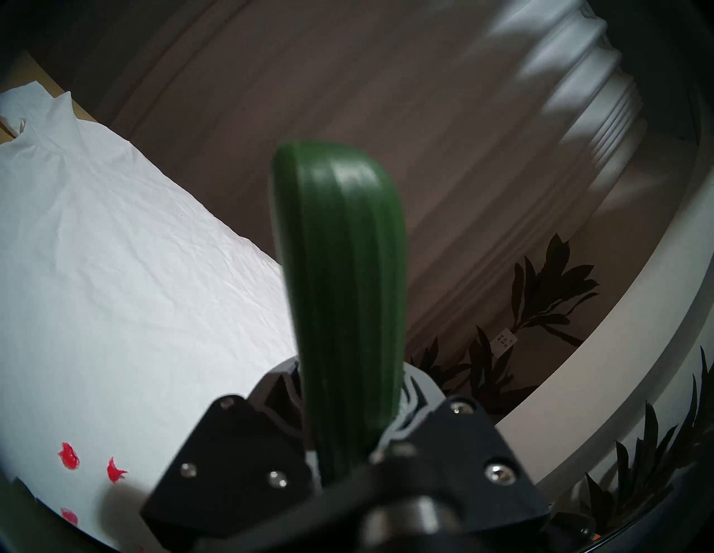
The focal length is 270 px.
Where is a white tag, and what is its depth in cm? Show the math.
Position in the image: (504, 340)
Edge pixels: (492, 352), (512, 333)
Size in pixels = √((512 − 492)² + (352 − 333)²) = 28 px
True size ≈ 12.4 cm
Distance = focal length × true size ÷ size in pixels = 270 × 12.4 ÷ 28 = 119.6 cm
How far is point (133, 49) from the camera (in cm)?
63.9
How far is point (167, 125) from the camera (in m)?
0.783
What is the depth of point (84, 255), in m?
0.170
